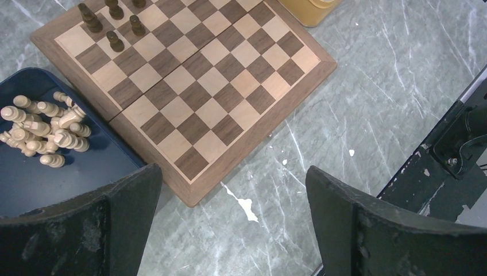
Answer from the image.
forward gripper travel left to the dark pawn at column 117, row 45 - 19.6 centimetres
the board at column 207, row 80 lateral offset from jaws - 4.2 centimetres left
L/R offset from the fingertips to the dark pawn at column 117, row 45 - 14.9 centimetres left
jaw tips to the blue tray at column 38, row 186 forward along the tool axis - 5.7 centimetres
